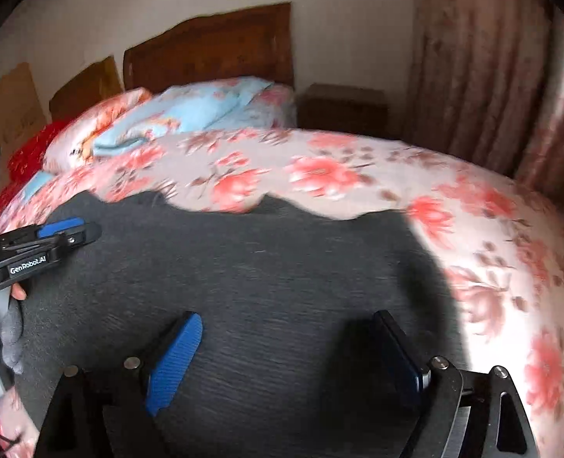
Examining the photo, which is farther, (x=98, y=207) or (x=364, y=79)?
(x=364, y=79)

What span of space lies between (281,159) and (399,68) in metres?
1.44

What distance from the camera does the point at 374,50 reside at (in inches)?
42.89

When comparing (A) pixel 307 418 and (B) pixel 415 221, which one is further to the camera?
(B) pixel 415 221

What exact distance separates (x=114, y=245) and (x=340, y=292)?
19.0 centimetres

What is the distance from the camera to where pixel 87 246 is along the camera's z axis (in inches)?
6.88

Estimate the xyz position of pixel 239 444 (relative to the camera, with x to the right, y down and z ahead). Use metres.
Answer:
(-0.020, 0.096, 0.073)

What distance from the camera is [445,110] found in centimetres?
64.3

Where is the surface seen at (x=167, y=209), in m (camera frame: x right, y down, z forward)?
(-0.107, -0.020, 0.205)

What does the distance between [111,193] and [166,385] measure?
313mm

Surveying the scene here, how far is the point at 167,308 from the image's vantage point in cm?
13.0

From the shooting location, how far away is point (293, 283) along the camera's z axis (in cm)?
13.6

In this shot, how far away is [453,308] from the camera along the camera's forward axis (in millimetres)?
103

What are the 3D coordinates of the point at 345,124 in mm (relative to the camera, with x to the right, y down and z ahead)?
(350, -588, 1206)

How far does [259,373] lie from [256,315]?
1.27 inches

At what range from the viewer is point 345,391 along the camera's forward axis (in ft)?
0.30

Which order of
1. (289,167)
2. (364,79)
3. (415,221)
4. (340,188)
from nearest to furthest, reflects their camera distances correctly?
(415,221) < (340,188) < (289,167) < (364,79)

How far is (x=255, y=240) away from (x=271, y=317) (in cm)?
6.0

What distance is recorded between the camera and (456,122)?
0.56 meters

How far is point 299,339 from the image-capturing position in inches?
4.35

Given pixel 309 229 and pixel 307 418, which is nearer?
pixel 307 418

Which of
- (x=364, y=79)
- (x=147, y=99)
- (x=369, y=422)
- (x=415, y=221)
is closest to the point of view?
(x=369, y=422)

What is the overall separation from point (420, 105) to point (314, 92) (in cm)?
60.4
